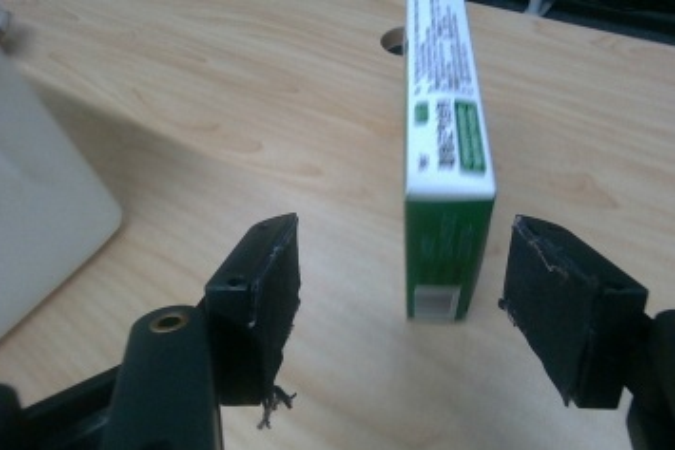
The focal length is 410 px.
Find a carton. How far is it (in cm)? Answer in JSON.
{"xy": [447, 160], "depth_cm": 13.2}
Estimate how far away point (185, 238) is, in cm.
23.7
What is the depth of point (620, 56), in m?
0.32
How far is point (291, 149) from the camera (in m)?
0.28
